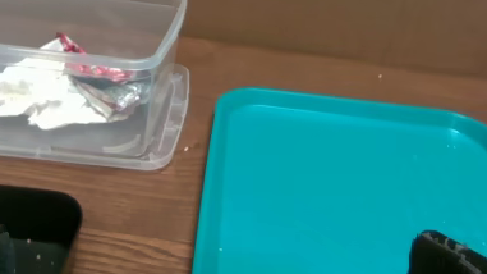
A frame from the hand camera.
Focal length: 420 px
left or right the teal tray at (341, 174): right
end effector to the teal tray at (341, 174) axial: 0.24 meters
